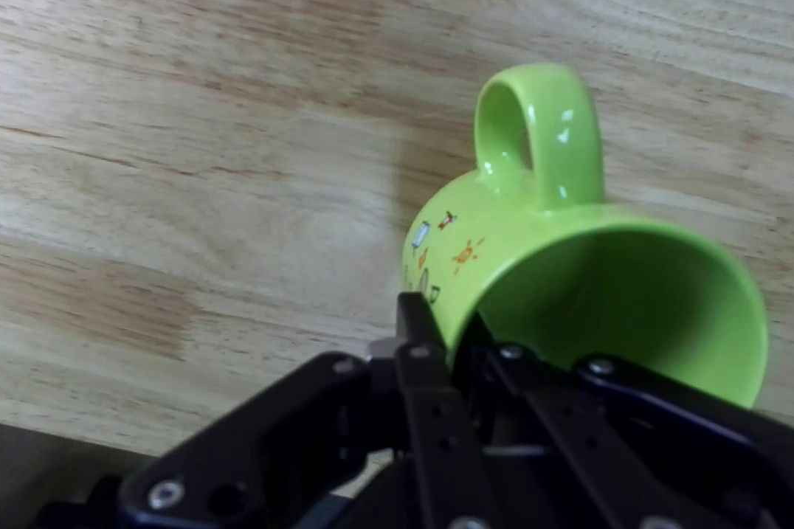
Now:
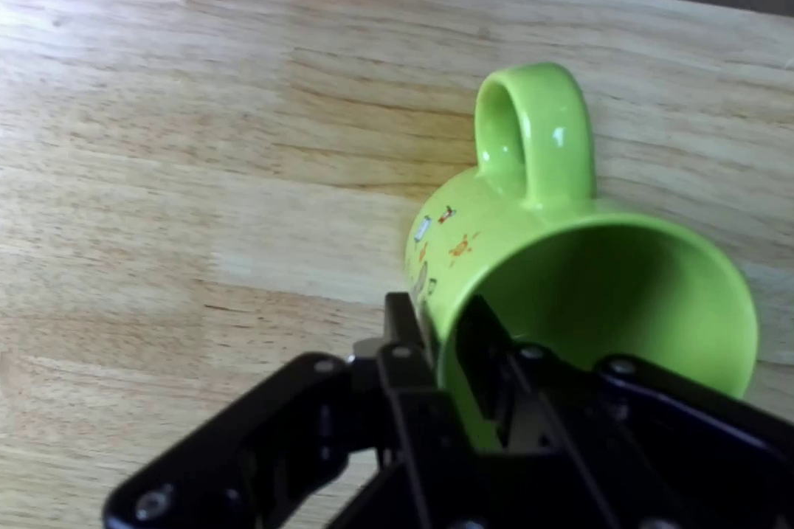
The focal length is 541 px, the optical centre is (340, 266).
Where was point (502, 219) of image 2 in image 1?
moved
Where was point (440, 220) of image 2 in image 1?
moved
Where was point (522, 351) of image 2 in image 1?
on the gripper
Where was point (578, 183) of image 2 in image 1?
moved
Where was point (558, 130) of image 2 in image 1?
moved
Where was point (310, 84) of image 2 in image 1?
out of view
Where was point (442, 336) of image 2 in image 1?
moved
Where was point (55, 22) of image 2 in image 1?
out of view
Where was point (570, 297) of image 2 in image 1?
moved
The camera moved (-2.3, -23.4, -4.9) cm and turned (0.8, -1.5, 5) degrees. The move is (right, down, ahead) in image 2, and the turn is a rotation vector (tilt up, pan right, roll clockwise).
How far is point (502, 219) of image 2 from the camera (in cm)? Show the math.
Match in image 1: it moved, so can't triangulate
Depth ≈ 15.1 cm
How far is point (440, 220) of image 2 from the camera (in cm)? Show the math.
Match in image 1: it moved, so can't triangulate
Depth ≈ 18.2 cm
